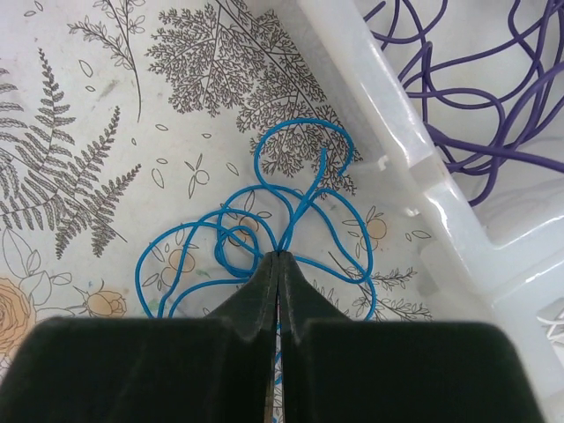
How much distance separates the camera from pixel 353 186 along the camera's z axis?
0.164m

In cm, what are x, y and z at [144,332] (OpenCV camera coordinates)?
(-1.4, 1.2, 3.4)

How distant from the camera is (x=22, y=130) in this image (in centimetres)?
16.1

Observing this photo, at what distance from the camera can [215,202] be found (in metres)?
0.164

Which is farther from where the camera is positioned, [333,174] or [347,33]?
[333,174]

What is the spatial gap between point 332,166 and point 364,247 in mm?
41

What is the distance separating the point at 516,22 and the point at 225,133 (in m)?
0.134

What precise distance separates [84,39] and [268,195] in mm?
111

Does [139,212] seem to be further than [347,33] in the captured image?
Yes

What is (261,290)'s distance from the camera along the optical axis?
9.8 centimetres

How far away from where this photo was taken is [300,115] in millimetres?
161

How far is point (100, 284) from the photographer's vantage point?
16.8 cm

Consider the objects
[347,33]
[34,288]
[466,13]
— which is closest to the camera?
[347,33]

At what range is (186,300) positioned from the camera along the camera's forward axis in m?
0.169

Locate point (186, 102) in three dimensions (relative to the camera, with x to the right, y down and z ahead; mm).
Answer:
(-44, -52, 160)

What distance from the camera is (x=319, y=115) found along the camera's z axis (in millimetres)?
161

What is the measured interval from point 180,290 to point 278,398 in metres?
0.087

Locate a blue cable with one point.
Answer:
(304,122)
